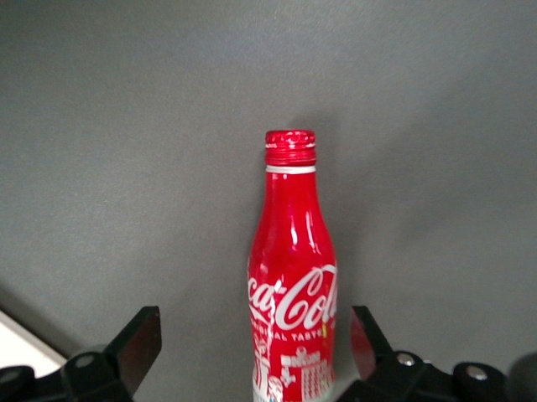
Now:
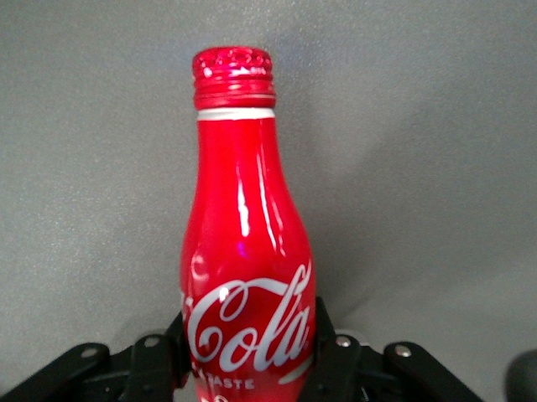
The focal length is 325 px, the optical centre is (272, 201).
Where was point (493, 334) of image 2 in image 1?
[440, 323]
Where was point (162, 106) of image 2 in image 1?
[212, 155]
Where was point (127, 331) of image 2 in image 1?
[177, 309]
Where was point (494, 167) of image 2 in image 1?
[440, 203]
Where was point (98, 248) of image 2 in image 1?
[161, 250]
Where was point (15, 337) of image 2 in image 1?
[98, 310]
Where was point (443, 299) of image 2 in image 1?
[404, 295]
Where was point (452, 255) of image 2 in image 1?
[410, 264]
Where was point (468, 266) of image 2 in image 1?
[422, 273]
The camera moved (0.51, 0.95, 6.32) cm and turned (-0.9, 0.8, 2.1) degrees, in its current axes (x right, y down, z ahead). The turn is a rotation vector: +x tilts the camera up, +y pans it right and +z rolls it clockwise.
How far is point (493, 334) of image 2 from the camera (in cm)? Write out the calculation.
Match in image 1: (440, 323)
Lens distortion: small
With the camera's turn undone = (440, 323) rotated by (0.9, -0.8, -2.1) degrees = (438, 310)
Disparity in x = 438 - 493 = -55 px
Pixels from centre = 438 - 272 = 166 px
Depth = (focal length × move right - pixels from centre × move ahead) / disparity = (325 × 0.51 - 166 × 6.32) / (-55) = (165.75 - 1049.12) / (-55) = -883.37 / (-55) = 16.1 cm
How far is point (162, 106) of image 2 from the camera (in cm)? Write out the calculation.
Match in image 1: (212, 155)
Lens distortion: small
With the camera's turn undone = (212, 155) rotated by (0.9, -0.8, -2.1) degrees = (205, 152)
Disparity in y = 152 - 106 = 46 px
Pixels from centre = 152 - 201 = -49 px
Depth = (focal length × move down - pixels from centre × move ahead) / disparity = (325 × 0.95 - (-49) × 6.32) / 46 = (308.75 - (-309.68)) / 46 = 618.43 / 46 = 13.4 cm
